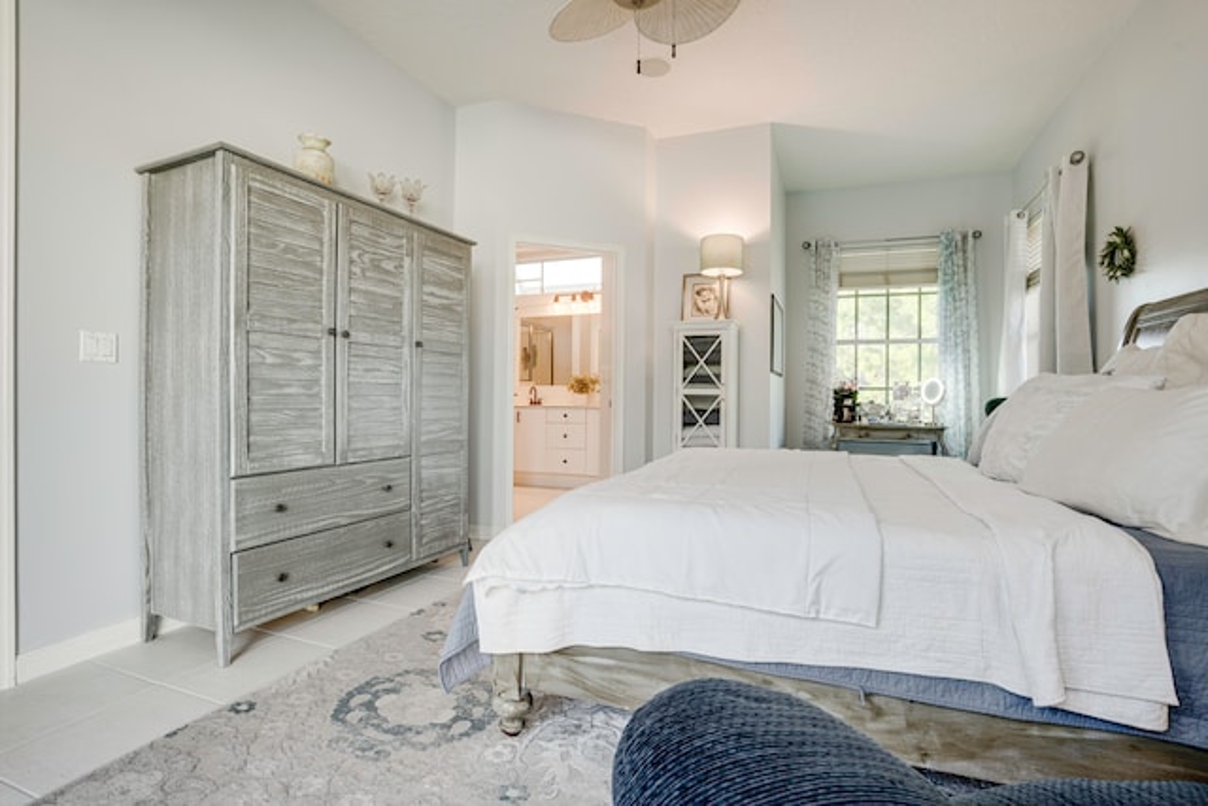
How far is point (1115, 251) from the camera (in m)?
2.938
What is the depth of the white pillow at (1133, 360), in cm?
218.9
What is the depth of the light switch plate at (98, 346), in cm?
218.4
